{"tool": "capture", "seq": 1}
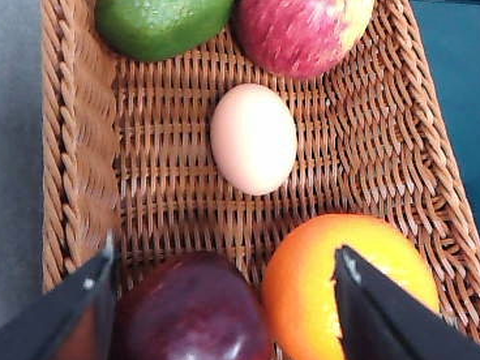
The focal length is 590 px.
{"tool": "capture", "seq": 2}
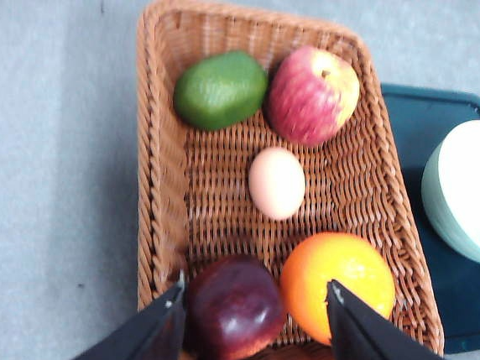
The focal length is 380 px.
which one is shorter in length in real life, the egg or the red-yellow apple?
The egg

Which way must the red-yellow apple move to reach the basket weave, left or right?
Left

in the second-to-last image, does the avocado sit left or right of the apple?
Left

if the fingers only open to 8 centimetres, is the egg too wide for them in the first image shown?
No

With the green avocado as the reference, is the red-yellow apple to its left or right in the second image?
Right

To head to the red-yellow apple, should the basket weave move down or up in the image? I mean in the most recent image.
Up

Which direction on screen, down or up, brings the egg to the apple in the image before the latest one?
Up

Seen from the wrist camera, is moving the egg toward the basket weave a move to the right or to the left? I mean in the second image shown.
Left

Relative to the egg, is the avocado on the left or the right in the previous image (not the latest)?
Left

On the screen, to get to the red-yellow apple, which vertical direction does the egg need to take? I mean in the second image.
Up

